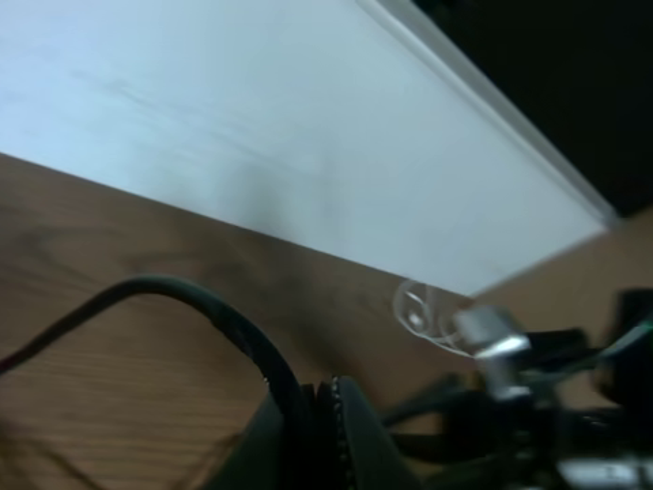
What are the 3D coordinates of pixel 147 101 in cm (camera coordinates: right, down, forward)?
(-18.6, -14.9, 45.3)

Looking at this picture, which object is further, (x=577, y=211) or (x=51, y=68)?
(x=577, y=211)

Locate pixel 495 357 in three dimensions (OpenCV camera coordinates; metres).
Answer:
(0.088, 0.058, 0.232)

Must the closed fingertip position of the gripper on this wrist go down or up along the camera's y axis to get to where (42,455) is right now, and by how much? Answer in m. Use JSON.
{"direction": "down", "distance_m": 0.143}

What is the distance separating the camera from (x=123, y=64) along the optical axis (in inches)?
16.22

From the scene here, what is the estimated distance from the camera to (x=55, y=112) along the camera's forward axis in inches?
17.25

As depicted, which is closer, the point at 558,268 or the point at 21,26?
the point at 21,26

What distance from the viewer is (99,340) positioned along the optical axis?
443mm

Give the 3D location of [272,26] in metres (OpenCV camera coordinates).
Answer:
(-0.051, -0.206, 0.413)

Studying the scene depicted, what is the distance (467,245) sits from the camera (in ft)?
2.961

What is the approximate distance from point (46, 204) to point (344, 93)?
0.352 m

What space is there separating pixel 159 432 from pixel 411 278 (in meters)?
0.657

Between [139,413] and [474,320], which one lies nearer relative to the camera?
[474,320]

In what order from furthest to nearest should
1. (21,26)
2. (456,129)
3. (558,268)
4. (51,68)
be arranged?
(558,268) > (456,129) > (51,68) > (21,26)

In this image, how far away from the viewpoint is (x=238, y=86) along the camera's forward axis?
46.1cm

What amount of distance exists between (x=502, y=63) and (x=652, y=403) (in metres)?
0.588

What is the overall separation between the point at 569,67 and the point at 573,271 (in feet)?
1.546

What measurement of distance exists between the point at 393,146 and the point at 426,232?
0.858 feet

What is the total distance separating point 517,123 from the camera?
636 mm

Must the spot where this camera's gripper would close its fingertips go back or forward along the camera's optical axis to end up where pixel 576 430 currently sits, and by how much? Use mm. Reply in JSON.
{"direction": "forward", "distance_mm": 162}

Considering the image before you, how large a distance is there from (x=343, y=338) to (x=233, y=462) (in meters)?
0.674

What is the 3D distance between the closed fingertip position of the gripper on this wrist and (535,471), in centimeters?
20.1

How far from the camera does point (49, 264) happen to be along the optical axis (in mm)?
442

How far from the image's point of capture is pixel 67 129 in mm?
460

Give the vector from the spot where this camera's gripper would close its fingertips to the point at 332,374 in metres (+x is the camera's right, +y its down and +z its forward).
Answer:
(0.012, 0.161, 0.567)

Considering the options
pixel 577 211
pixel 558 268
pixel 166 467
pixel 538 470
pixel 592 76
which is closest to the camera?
pixel 538 470

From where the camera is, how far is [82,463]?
380mm
